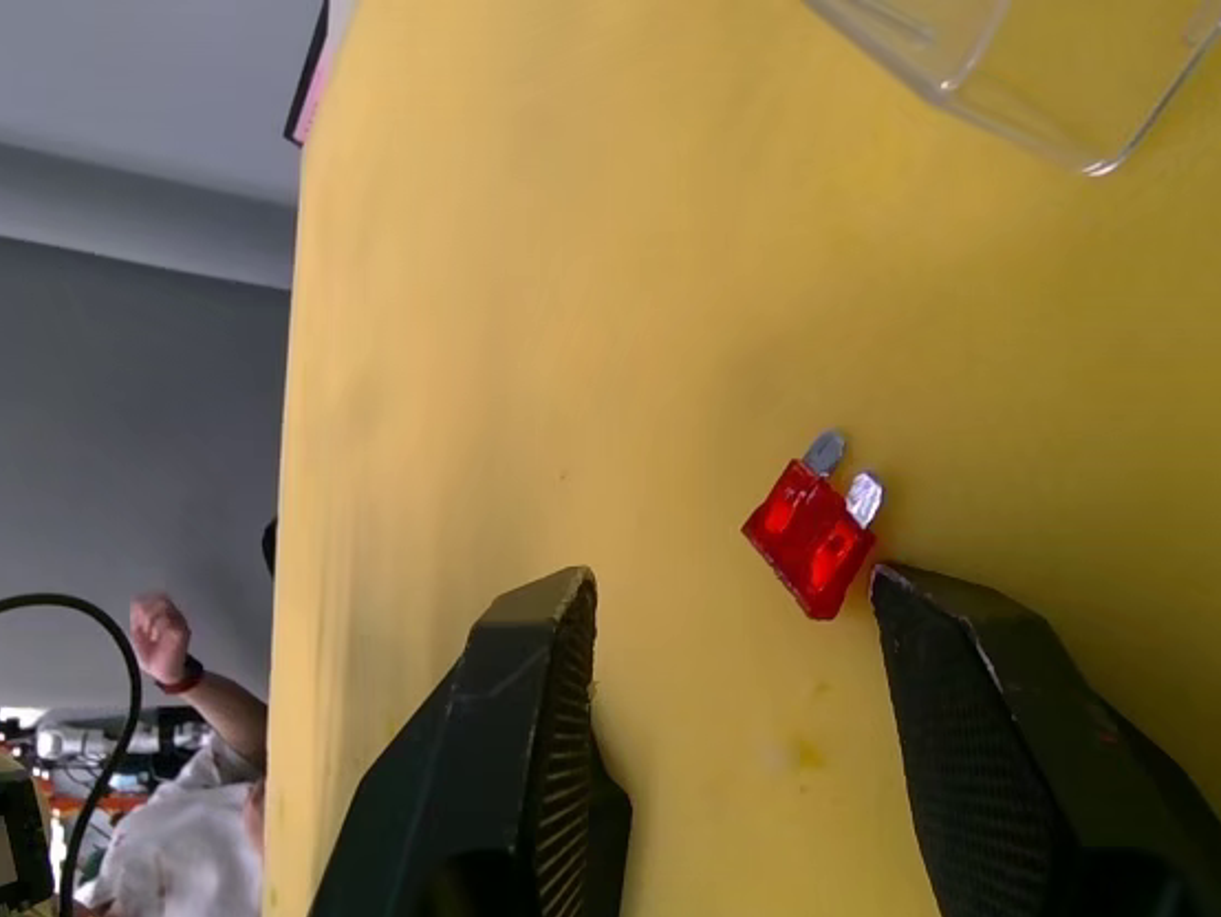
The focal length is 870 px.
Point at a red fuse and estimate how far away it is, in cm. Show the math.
Position in the image: (807, 530)
Opposite edges: (774, 569), (879, 485)
Apparent size = sqrt((879 - 774)**2 + (569 - 485)**2) = 134 px
Real size ~ 1.7 cm
Depth = focal length * real size / apparent size = 870 * 1.7 / 134 = 11.0 cm
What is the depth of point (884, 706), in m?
0.100
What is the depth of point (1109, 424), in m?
0.079
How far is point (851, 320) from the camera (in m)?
0.110
